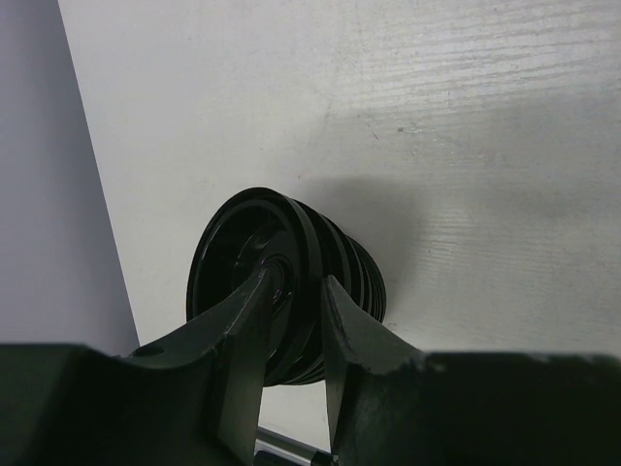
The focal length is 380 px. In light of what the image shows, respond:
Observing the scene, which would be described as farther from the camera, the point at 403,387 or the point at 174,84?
the point at 174,84

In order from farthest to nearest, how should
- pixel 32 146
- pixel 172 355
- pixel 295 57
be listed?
pixel 32 146
pixel 295 57
pixel 172 355

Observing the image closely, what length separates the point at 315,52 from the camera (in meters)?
0.233

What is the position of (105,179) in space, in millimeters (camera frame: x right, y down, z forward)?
(-197, -57, 368)

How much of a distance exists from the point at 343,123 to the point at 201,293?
0.133 meters

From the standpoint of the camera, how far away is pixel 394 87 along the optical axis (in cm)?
21.8

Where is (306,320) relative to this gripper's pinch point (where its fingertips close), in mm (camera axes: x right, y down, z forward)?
(4, 18, 11)

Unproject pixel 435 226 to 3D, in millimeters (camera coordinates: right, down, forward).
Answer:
(77, -6, 230)

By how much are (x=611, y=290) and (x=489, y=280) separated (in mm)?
58

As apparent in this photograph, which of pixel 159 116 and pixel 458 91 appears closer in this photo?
pixel 458 91

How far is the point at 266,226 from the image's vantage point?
7.64 inches

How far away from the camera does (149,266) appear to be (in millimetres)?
378

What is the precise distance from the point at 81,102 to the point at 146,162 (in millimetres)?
112

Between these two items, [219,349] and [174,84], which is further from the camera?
[174,84]

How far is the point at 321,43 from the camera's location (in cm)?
23.0

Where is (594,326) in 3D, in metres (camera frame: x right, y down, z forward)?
(0.155, 0.048, 0.205)

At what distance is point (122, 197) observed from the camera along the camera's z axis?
1.194 feet

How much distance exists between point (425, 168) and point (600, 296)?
0.114 metres

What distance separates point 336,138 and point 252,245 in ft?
0.302

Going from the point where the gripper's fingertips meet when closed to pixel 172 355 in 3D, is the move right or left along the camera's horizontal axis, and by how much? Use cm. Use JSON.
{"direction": "left", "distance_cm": 2.0}

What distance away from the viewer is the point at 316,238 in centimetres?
16.7

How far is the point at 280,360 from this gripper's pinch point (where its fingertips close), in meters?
0.038

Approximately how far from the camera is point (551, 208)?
0.198m

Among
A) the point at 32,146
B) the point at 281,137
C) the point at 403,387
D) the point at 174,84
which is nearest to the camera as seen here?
the point at 403,387

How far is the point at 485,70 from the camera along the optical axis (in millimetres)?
194

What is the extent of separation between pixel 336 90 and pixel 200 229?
0.544 feet

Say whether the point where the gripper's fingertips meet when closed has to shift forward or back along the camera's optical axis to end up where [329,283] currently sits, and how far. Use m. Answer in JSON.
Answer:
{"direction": "back", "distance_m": 0.022}
